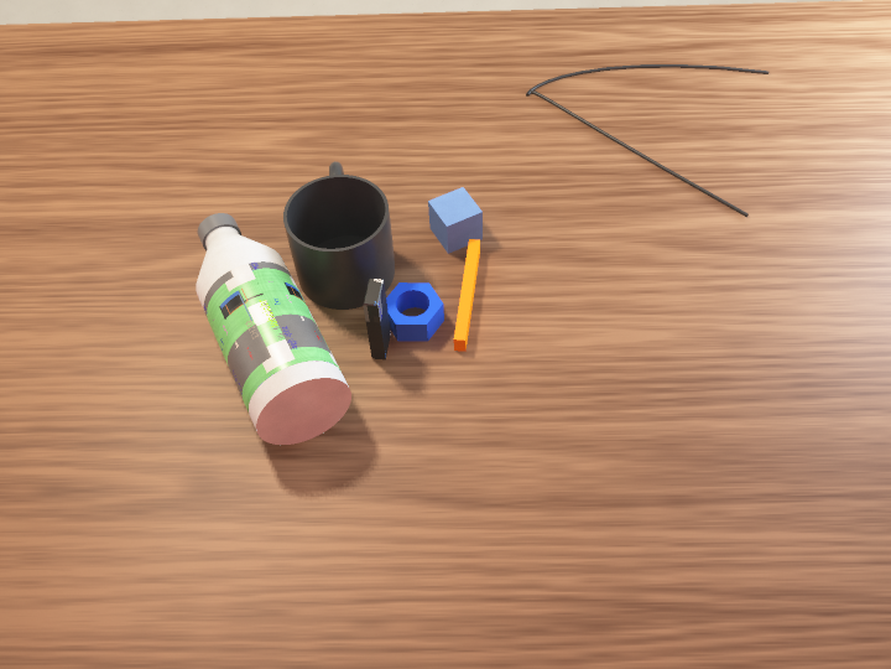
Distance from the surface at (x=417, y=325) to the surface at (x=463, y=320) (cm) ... 3.4 centimeters
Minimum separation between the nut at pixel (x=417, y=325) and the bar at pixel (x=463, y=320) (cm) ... 1.1 centimeters
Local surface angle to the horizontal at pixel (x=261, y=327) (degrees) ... 8 deg
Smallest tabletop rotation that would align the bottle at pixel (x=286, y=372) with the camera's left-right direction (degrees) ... 64 deg
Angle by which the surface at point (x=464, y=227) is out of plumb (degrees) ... 1 deg
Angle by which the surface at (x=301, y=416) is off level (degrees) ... 90 deg
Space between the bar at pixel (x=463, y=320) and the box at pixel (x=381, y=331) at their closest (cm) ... 4.8 centimeters
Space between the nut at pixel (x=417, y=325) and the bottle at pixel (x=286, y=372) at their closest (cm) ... 5.3 centimeters
